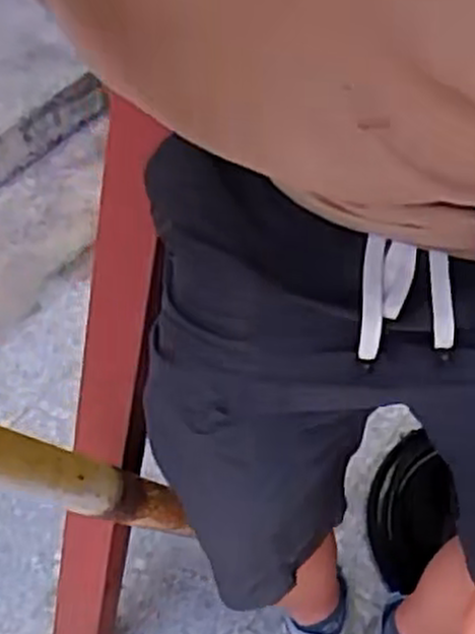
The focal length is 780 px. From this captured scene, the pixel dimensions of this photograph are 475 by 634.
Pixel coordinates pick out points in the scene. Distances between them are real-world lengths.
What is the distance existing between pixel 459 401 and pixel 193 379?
0.216 m

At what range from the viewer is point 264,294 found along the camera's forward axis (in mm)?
589

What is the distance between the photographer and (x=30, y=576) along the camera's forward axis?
4.046 ft

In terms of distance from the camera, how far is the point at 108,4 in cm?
35.5

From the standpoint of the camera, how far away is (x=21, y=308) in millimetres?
1683

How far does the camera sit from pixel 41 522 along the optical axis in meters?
1.288

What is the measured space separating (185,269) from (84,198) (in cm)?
135.2

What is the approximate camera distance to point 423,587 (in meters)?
0.853

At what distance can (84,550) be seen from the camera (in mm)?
973

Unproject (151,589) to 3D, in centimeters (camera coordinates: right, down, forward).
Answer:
(-13.6, 42.3, 118.3)

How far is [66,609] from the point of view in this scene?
39.80 inches

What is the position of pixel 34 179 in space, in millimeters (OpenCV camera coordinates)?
(-448, -286, 1949)

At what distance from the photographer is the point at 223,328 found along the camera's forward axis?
0.621 meters

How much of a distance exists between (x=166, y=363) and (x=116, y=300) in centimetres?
19.5

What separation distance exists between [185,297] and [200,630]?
0.679m

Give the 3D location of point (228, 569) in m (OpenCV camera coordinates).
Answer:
(-0.010, 0.236, 0.709)
